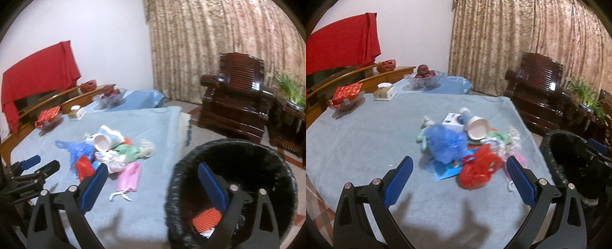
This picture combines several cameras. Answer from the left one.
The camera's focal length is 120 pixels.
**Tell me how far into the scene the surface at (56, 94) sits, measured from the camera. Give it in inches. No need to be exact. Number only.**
42

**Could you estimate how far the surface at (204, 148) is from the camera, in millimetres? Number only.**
279

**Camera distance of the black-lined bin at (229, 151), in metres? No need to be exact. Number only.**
0.28

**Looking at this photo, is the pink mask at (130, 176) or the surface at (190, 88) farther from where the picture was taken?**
surface at (190, 88)

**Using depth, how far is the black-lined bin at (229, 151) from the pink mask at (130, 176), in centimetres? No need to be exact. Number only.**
28

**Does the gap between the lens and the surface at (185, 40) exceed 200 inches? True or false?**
False

